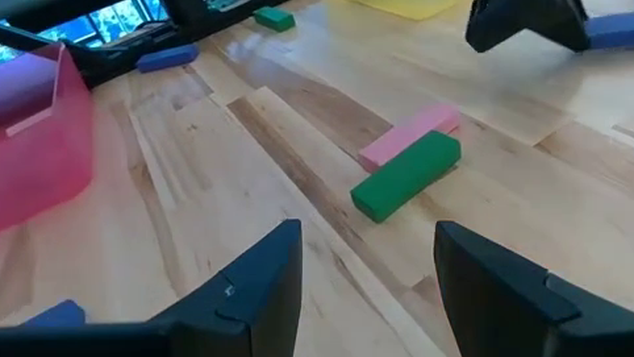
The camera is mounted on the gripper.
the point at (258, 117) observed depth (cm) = 38.7
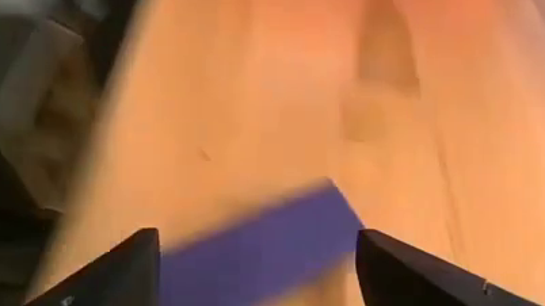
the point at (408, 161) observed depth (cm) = 18.5
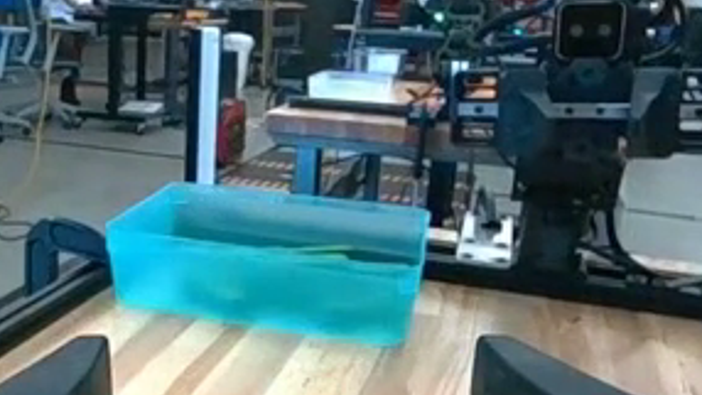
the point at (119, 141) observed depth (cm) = 513.7
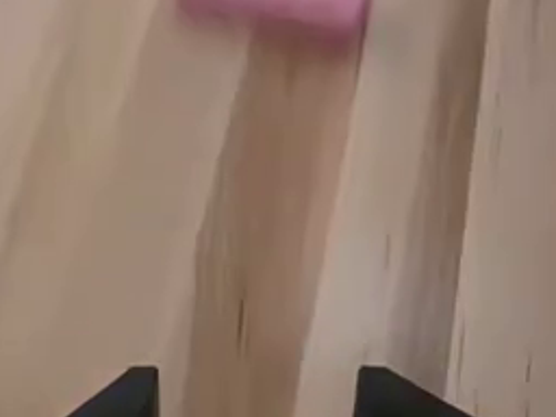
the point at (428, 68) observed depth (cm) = 27.9
